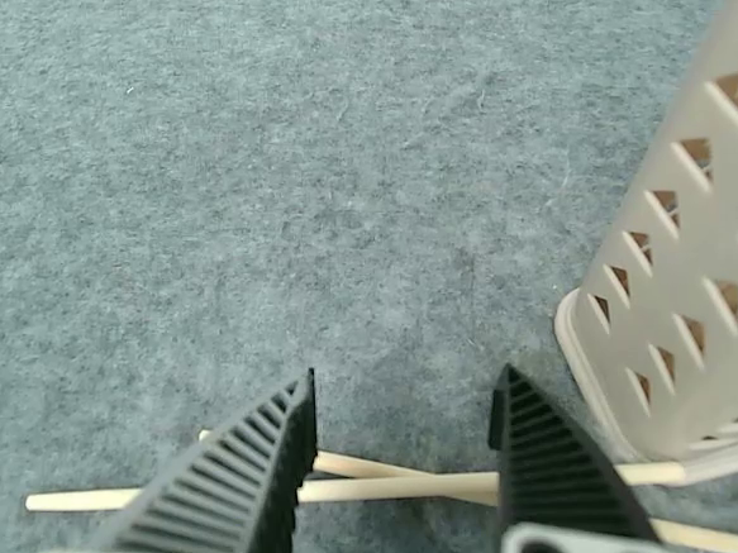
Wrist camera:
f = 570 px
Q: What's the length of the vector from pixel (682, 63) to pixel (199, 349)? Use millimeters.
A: 229 mm
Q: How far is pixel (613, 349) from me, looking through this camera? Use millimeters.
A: 162 mm
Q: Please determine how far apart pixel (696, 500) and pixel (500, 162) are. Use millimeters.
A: 129 mm
